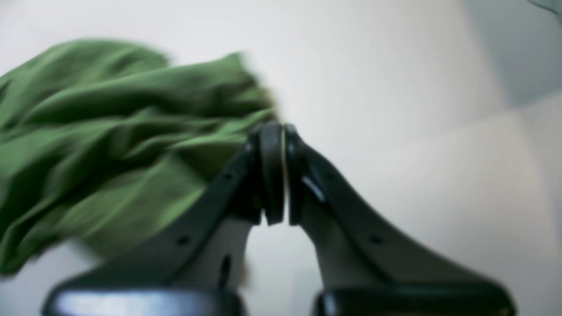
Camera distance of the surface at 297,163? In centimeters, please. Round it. roughly 9 centimeters
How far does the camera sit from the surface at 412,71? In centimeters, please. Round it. roughly 25 centimeters
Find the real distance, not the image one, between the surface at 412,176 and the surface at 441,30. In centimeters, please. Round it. roughly 19 centimeters
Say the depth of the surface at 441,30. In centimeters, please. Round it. roughly 27 centimeters
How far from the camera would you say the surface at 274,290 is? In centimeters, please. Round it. roughly 18 centimeters
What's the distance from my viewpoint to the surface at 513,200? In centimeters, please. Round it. roughly 20 centimeters
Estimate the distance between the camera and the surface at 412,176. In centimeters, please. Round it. roughly 21 centimeters
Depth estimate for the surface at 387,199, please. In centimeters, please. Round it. roughly 20 centimeters
